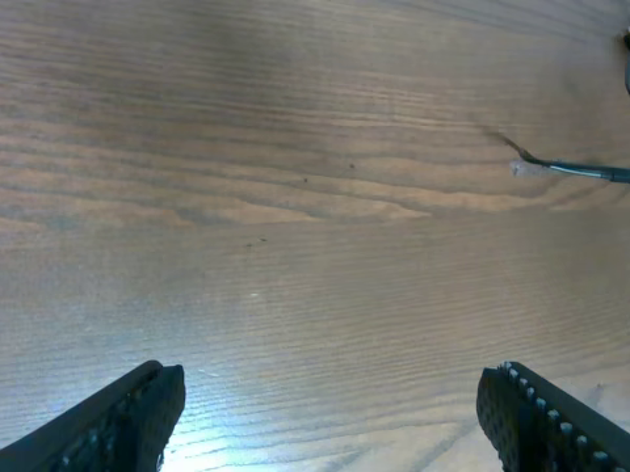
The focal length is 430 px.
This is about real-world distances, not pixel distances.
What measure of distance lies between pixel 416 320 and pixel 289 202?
14.4cm

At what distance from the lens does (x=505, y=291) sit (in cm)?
38.8

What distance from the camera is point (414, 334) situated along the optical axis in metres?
0.351

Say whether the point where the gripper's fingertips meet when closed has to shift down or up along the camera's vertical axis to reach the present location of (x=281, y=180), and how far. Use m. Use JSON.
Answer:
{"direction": "up", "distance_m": 0.076}

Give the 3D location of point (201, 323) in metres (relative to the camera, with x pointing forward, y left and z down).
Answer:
(0.297, 0.078, 0.060)

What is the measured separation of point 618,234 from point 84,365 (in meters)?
0.515

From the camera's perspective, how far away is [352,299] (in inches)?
13.25

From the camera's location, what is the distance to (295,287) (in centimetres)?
32.3

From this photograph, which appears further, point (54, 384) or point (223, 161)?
point (223, 161)

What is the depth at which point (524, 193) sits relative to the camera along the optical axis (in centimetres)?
40.9

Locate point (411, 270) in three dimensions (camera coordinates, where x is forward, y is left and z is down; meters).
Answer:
(0.357, -0.082, 0.029)

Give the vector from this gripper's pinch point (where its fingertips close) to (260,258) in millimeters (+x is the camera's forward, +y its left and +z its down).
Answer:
(221, 43, -17)

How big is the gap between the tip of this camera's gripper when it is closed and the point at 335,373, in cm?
24.1

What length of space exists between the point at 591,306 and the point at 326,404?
0.981ft

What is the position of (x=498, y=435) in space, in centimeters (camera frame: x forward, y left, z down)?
(9.3, -4.1, 4.5)

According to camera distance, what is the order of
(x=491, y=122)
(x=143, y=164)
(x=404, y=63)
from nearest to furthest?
(x=143, y=164), (x=404, y=63), (x=491, y=122)

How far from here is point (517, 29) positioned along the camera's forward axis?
1.419ft

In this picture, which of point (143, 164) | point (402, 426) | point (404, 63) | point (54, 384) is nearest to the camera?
point (54, 384)

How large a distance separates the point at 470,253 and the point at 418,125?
12.5 centimetres

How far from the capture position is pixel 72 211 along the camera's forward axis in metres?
0.279

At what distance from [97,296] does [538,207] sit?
1.287ft

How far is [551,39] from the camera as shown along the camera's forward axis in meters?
0.448

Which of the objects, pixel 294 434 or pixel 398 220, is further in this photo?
pixel 398 220

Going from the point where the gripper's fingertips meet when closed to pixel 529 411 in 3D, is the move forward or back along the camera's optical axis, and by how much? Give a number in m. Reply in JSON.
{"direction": "back", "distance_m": 0.018}

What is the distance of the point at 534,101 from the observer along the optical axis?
0.429 meters

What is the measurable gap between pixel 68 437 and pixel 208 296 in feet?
0.790

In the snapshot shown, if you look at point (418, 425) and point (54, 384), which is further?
point (418, 425)
